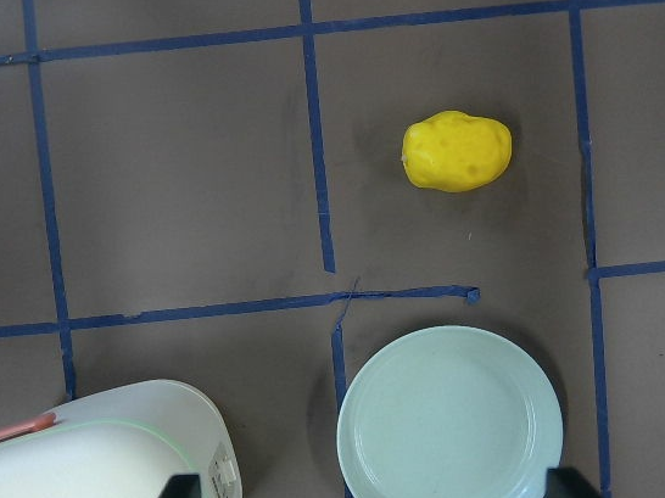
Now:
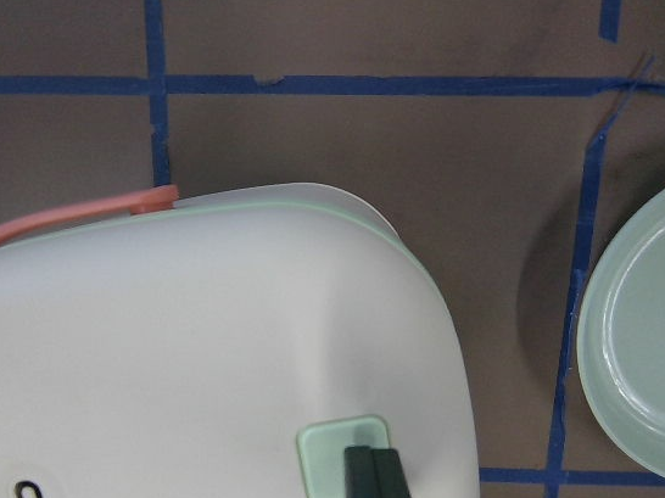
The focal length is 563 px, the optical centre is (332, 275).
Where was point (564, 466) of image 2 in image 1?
out of view
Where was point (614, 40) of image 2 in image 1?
[334, 272]
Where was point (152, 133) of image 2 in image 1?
[63, 354]
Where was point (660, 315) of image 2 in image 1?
[395, 433]
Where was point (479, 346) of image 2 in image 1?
[288, 466]
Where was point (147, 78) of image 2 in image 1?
[57, 322]
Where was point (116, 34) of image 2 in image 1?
[37, 299]
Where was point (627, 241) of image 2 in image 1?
[359, 390]
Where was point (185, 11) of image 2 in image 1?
[78, 282]
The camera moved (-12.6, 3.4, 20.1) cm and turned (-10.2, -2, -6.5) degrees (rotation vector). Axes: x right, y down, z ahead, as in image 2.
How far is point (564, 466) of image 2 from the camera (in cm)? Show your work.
In image 1: out of view, so can't triangulate
Estimated depth ≈ 36.0 cm
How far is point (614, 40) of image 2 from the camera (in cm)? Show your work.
In image 1: (334, 272)
Lens distortion: small
Corrected for the turn = (334, 272) rotated by (10.2, 2, 6.5) degrees = (360, 172)
Disparity in x = 360 − 614 = -254 px
Pixels from centre = 360 − 332 = 28 px
Depth = (focal length × move right − pixels from centre × move ahead) / disparity = (563 × (-12.6) − 28 × 20.1) / (-254) = (-7093.8 − 562.8) / (-254) = -7656.6 / (-254) = 30.1 cm
